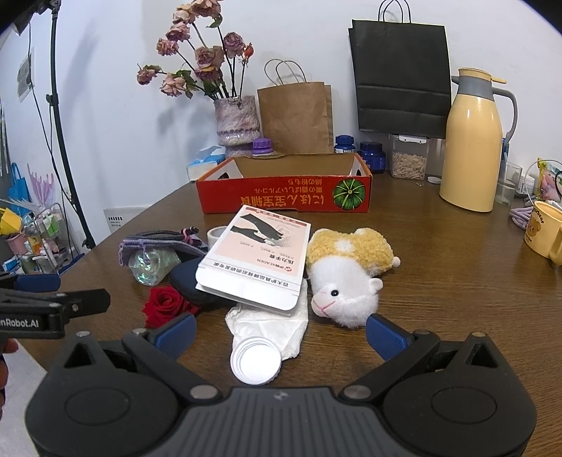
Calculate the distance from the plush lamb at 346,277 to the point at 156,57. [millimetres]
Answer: 1037
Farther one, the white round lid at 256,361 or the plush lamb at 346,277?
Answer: plush lamb
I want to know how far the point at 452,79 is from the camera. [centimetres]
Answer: 38.4
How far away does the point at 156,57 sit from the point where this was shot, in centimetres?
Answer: 69.3
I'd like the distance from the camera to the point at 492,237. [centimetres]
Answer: 35.7
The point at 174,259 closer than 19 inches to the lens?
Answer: Yes
